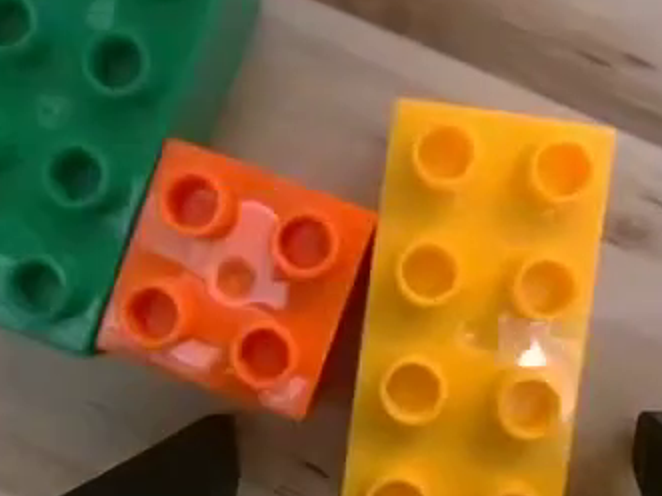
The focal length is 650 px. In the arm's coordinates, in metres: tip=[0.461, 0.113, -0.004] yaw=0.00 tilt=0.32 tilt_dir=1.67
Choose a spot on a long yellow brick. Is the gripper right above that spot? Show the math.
Long yellow brick: pixel (481, 327)
Where the gripper would land: (444, 436)
Offset right in the image: about 0.003 m
Offset up in the image: about 0.019 m
Image right, in the arm's axes = (cos(yaw), sin(yaw)) = (cos(0.00), sin(0.00)) = (1.000, 0.000)
Image up, in the arm's axes = (-sin(yaw), cos(yaw)) = (0.000, 1.000)
Move = offset right * image right + offset up * image up = 0.003 * (1.000, 0.000) + 0.019 * (0.000, 1.000) = (0.003, 0.019) m
New position = tip + move = (0.461, 0.113) + (0.003, 0.019) = (0.464, 0.132) m
Length of the move = sqrt(0.003^2 + 0.019^2) = 0.019 m
Lined up (within 0.02 m)? 0.019 < 0.02, so yes
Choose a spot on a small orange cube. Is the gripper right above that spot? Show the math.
Small orange cube: pixel (235, 297)
Where the gripper would land: (444, 436)
Offset right in the image: about -0.030 m
Offset up in the image: about 0.023 m
Image right, in the arm's axes = (cos(yaw), sin(yaw)) = (cos(0.00), sin(0.00)) = (1.000, 0.000)
Image up, in the arm's axes = (-sin(yaw), cos(yaw)) = (0.000, 1.000)
Move = offset right * image right + offset up * image up = -0.030 * (1.000, 0.000) + 0.023 * (0.000, 1.000) = (-0.030, 0.023) m
New position = tip + move = (0.461, 0.113) + (-0.030, 0.023) = (0.431, 0.136) m
Length of the move = sqrt((-0.030)^2 + 0.023^2) = 0.038 m
Lined up (within 0.02 m)? 0.038 >= 0.02, so no
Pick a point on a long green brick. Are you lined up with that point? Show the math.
Long green brick: pixel (61, 135)
Where the gripper would land: (444, 436)
Offset right in the image: about -0.054 m
Offset up in the image: about 0.045 m
Image right, in the arm's axes = (cos(yaw), sin(yaw)) = (cos(0.00), sin(0.00)) = (1.000, 0.000)
Image up, in the arm's axes = (-sin(yaw), cos(yaw)) = (0.000, 1.000)
Move = offset right * image right + offset up * image up = -0.054 * (1.000, 0.000) + 0.045 * (0.000, 1.000) = (-0.054, 0.045) m
New position = tip + move = (0.461, 0.113) + (-0.054, 0.045) = (0.407, 0.158) m
Length of the move = sqrt((-0.054)^2 + 0.045^2) = 0.070 m
Lined up (within 0.02 m)? 0.070 >= 0.02, so no
